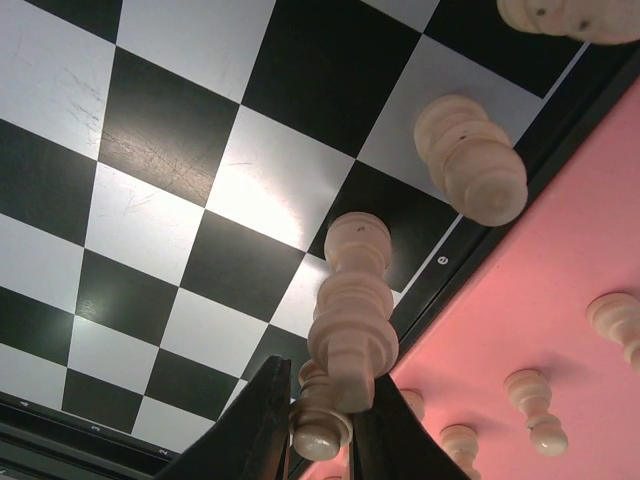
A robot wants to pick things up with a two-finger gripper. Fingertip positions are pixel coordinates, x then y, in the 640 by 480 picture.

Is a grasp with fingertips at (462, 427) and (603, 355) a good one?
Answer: Yes

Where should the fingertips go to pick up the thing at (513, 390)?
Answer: [[479, 405], [580, 382]]

